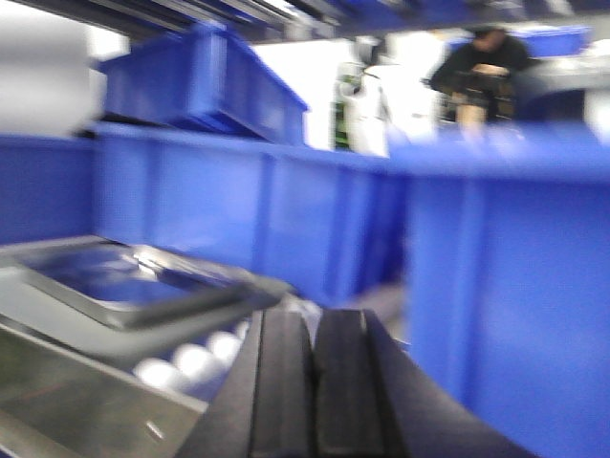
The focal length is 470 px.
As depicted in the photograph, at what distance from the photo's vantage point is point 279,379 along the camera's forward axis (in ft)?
0.282

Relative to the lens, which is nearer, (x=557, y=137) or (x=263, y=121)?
(x=557, y=137)

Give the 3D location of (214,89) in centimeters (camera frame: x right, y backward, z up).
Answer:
(-17.8, -92.9, 27.6)

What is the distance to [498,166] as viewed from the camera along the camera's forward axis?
7.87 inches

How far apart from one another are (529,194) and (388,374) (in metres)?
0.140

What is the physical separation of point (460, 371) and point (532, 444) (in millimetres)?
40

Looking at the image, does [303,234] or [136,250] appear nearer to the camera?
[303,234]

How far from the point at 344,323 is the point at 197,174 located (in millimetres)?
537

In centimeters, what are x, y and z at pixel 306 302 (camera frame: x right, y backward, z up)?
(0.2, -53.5, -8.3)

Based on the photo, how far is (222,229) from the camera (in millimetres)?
602

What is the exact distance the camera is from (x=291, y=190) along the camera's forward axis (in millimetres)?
541

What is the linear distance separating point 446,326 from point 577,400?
0.191ft

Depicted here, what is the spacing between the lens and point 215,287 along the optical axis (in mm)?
542

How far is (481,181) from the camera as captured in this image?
8.12 inches

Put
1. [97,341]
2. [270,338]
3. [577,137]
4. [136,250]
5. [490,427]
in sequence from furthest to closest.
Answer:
[136,250], [97,341], [577,137], [270,338], [490,427]

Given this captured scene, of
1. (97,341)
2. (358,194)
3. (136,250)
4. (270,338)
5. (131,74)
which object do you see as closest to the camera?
(270,338)

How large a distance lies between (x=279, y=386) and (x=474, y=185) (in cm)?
15.5

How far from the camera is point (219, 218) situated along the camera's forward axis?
0.601 meters

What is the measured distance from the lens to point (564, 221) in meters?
0.190

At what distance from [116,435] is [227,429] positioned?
25.0cm

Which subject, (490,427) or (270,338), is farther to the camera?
(270,338)

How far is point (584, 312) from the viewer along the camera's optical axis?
0.190 metres

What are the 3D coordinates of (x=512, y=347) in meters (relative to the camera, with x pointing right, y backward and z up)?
(0.090, -0.209, -0.051)
